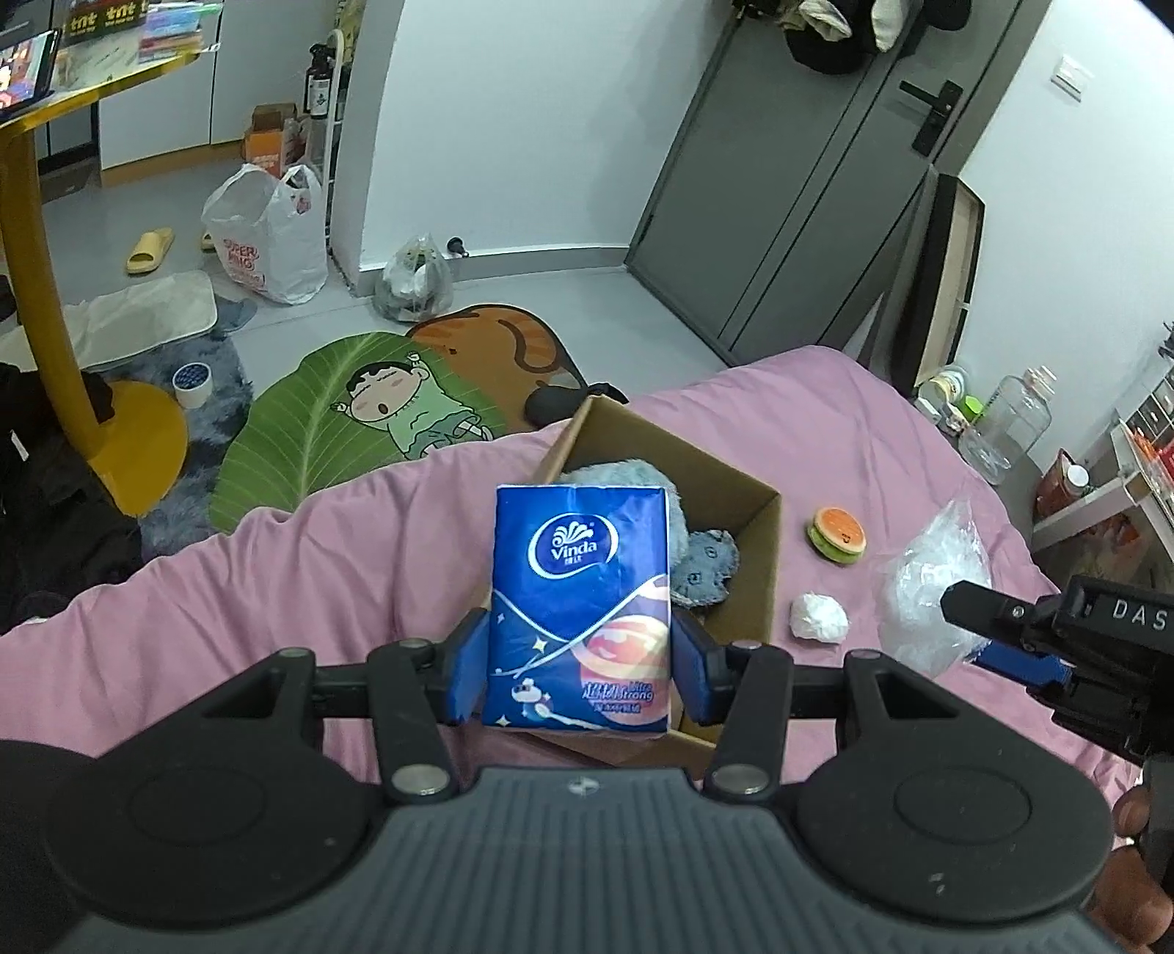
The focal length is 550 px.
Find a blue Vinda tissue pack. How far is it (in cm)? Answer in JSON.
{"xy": [580, 610], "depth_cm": 13.5}
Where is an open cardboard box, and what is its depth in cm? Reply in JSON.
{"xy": [756, 558], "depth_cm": 34.9}
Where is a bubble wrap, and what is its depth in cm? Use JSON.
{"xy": [932, 580], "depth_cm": 18.1}
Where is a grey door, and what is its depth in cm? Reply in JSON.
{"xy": [800, 169], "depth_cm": 114.2}
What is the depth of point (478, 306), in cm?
132.3
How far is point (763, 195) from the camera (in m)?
1.256
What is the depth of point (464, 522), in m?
0.368
